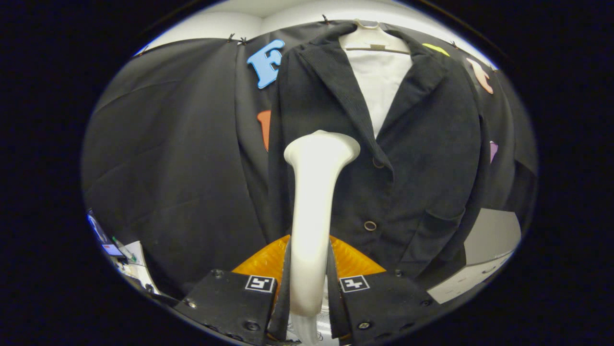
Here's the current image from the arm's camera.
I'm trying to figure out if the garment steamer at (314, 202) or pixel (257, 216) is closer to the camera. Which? The garment steamer at (314, 202)
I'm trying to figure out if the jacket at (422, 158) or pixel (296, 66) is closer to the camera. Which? The jacket at (422, 158)
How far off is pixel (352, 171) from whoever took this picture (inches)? 9 inches
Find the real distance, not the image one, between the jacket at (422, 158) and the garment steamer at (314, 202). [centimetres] 17 centimetres
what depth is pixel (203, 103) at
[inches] 23 inches
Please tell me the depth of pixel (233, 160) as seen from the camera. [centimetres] 86 centimetres
